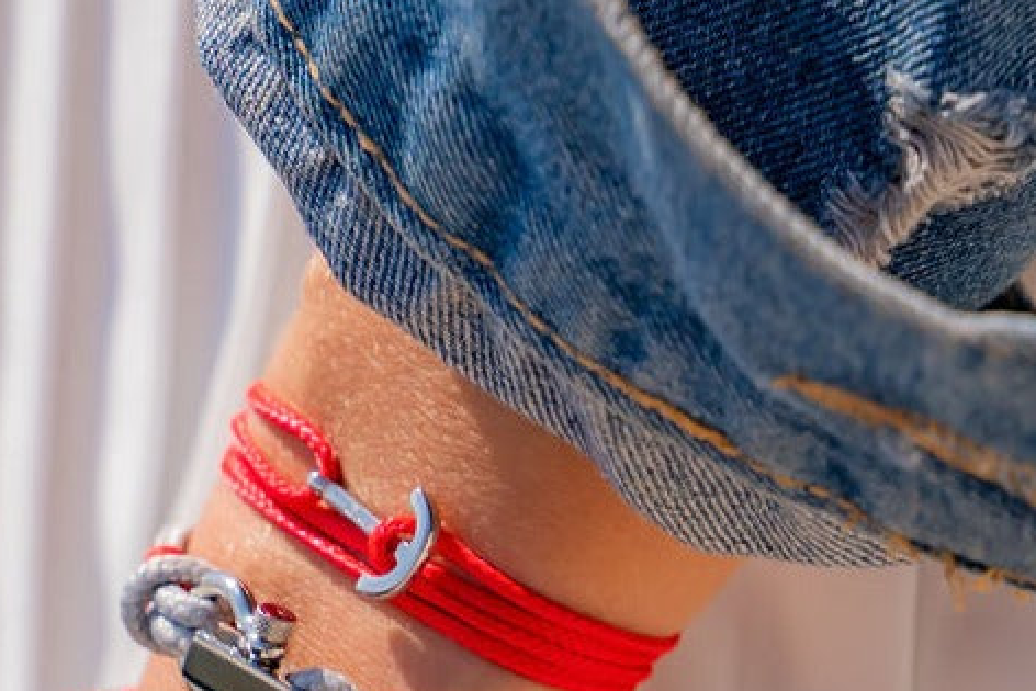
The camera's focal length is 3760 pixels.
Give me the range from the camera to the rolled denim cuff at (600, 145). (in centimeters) 39.7cm.
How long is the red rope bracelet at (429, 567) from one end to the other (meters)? 0.057m or so.
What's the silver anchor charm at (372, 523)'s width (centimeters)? Probably around 1.5cm.
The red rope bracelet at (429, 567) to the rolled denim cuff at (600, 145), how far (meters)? Around 0.073m, point to point.
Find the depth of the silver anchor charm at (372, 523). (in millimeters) Approximately 453mm.
